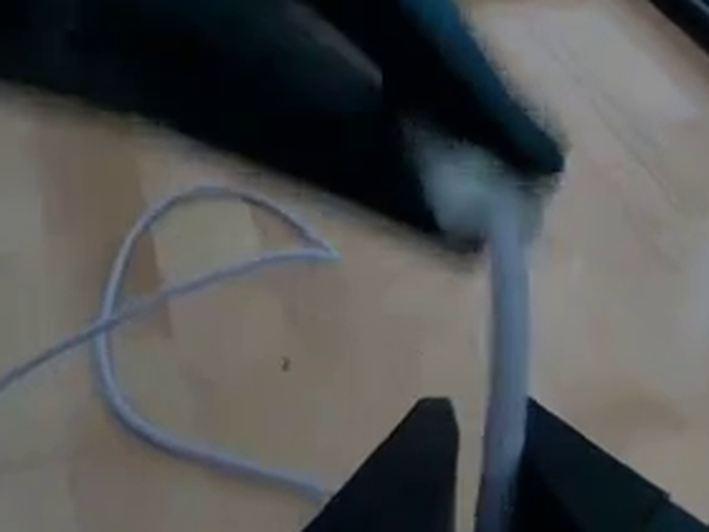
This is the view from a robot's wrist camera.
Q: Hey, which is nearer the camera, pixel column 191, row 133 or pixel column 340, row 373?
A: pixel column 191, row 133
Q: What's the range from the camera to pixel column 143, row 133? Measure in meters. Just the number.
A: 0.410
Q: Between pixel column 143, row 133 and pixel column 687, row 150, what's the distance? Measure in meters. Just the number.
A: 0.278
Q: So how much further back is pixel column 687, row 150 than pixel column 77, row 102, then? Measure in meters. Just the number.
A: 0.326
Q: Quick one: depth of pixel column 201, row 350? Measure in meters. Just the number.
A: 0.314
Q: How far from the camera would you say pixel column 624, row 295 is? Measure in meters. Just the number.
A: 0.344
